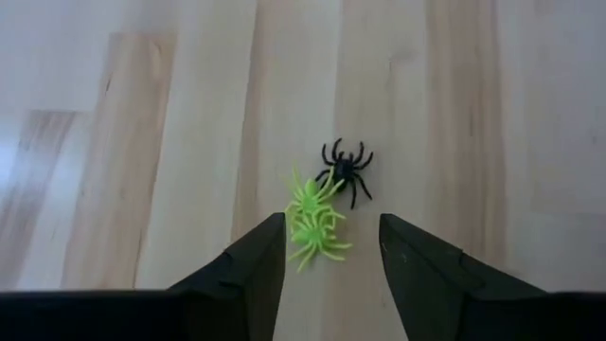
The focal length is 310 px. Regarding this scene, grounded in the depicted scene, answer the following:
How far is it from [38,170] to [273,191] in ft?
0.432

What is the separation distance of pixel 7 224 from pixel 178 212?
0.317 ft

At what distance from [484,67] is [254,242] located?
137mm

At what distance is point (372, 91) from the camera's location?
15.0 centimetres

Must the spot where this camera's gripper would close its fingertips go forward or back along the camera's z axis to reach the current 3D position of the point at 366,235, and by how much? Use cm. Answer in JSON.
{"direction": "forward", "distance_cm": 2.9}

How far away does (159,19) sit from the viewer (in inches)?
6.82

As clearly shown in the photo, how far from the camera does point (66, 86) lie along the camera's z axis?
0.566ft

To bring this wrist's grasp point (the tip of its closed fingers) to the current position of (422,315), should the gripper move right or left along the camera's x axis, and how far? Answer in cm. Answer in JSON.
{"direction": "right", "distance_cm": 1.8}

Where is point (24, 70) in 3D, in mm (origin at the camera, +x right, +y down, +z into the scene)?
(-165, -60, 178)

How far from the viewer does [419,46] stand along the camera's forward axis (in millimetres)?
151

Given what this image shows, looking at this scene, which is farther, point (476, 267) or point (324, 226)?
point (324, 226)

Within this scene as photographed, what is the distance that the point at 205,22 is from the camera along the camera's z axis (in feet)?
0.554

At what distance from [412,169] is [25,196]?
0.663 feet

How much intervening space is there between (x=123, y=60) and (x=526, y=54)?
0.210 meters

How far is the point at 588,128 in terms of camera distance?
135 mm

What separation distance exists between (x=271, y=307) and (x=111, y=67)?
168 millimetres

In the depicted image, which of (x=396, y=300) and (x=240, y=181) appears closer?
(x=396, y=300)

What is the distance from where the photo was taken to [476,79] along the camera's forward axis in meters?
0.145

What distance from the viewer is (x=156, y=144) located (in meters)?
0.159

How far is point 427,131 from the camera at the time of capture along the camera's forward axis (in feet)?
0.471

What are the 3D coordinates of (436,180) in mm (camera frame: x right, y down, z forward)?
(59, 3, 139)

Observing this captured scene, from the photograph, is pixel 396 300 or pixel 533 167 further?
pixel 533 167

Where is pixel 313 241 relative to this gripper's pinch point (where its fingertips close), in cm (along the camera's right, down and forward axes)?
(-0.6, 1.2, 3.1)

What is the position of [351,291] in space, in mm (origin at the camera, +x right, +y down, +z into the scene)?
(20, 52, 136)

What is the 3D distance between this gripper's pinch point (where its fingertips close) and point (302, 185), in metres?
0.041

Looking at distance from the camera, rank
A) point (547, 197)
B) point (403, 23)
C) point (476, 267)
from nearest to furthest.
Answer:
point (476, 267), point (547, 197), point (403, 23)

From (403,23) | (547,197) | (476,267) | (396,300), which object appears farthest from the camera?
(403,23)
